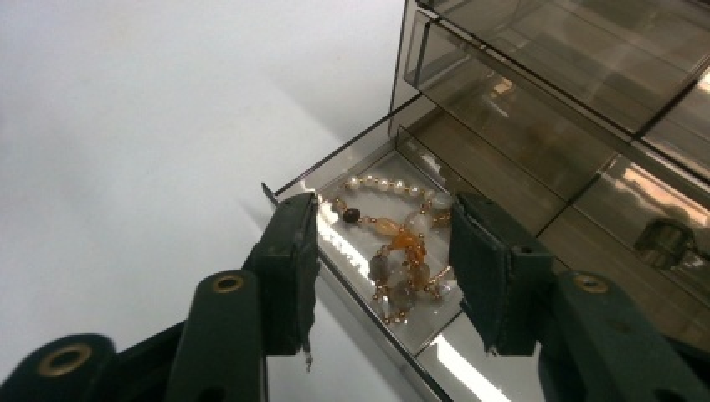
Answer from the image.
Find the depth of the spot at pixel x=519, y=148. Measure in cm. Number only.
13
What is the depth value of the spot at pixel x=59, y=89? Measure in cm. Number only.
20
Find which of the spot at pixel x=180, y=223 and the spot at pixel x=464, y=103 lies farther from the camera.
spot at pixel x=180, y=223
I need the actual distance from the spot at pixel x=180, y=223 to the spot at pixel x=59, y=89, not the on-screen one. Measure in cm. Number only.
12
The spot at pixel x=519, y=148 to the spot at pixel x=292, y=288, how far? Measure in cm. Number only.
10
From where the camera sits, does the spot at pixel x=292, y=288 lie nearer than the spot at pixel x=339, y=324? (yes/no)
Yes.
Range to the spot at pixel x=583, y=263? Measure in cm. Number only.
15
